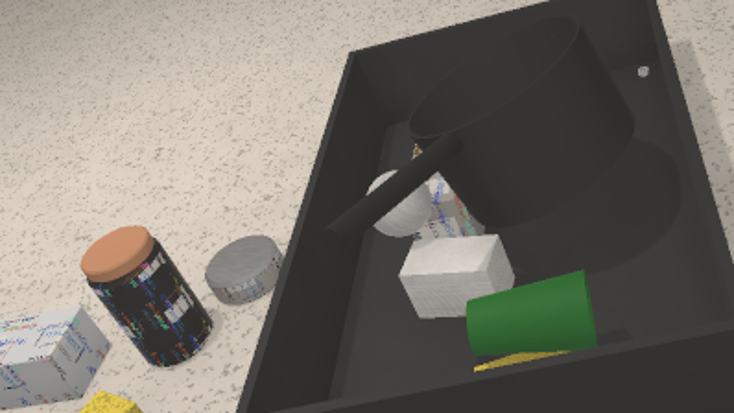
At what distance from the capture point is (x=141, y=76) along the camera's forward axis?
1719 millimetres

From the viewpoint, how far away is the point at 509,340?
29.15 inches

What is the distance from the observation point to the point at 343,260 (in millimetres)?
997

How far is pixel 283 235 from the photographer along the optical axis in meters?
1.140

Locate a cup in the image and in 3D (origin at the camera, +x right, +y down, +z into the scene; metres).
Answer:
(533, 318), at (0.136, 0.091, 0.730)

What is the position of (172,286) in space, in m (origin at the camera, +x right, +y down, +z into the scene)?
(-0.193, 0.080, 0.983)

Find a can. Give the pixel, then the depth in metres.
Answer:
(244, 270), 1.049 metres

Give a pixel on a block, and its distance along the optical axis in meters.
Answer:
(454, 273), 0.862 meters

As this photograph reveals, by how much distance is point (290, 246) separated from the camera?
0.896 metres

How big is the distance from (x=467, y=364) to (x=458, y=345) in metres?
0.028

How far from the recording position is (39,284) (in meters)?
1.262

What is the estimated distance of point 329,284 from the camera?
0.946 metres

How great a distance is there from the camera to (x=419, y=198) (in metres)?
0.890

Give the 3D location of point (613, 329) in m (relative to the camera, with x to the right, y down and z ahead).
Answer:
(0.224, 0.113, 0.807)
